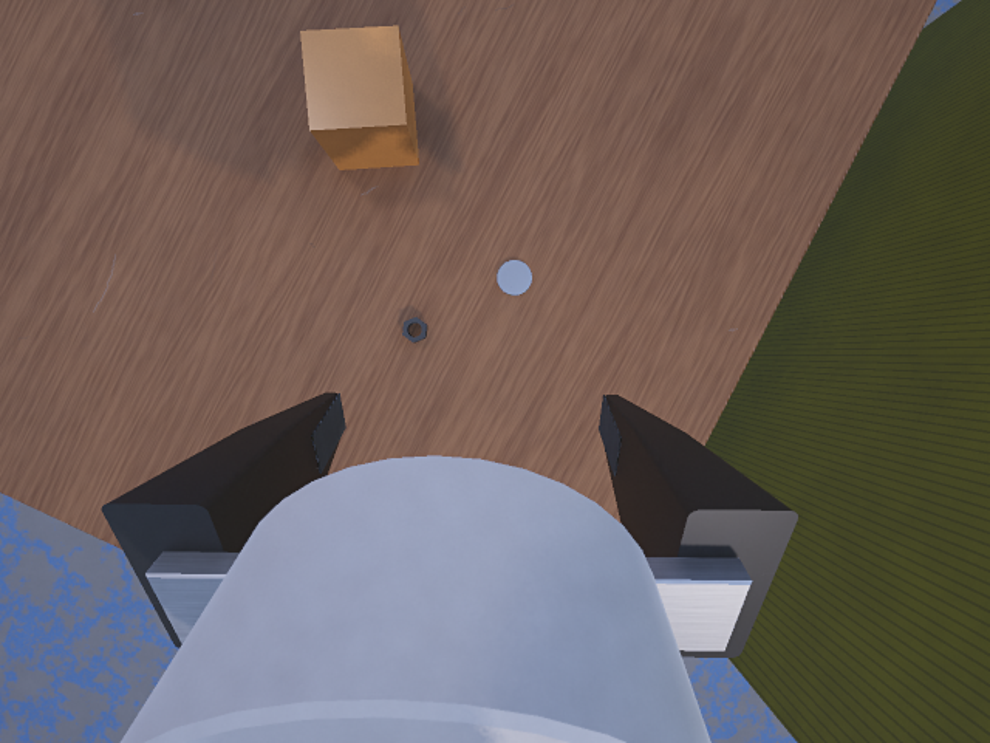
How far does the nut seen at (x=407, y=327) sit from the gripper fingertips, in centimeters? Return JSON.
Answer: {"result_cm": 11.4}
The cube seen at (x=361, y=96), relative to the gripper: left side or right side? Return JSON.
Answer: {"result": "left"}
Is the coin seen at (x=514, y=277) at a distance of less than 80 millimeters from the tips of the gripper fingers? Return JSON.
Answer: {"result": false}
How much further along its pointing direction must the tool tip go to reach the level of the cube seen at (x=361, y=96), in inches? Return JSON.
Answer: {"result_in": 4.5}
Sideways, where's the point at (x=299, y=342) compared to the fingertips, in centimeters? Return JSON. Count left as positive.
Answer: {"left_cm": 10.6}
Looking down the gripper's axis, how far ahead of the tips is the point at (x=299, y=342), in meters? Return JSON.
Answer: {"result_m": 0.105}
